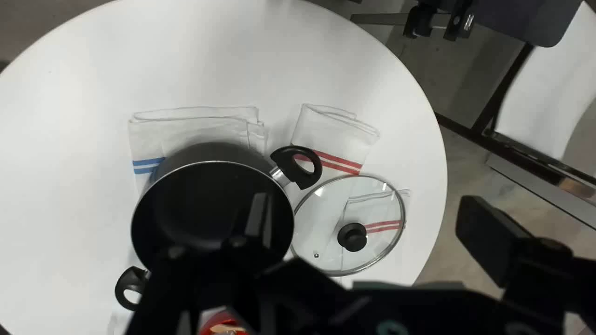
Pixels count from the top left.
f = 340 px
The red-striped towel near <333, 132> appears at a camera distance of 609mm.
A straight line from the red-striped towel near <333, 132> to the point at <408, 284> would be 452mm long.
Looking through the camera, the point at <532, 212> is about 2186mm away.
From the viewpoint of this photo, the point at <408, 284> is 822mm away.
The point at <397, 102> lies at roughly 612mm from the camera.
The depth of the point at <222, 50> is 516mm.
The straight-line distance between the point at <532, 212> and the point at <132, 94> is 2446mm.
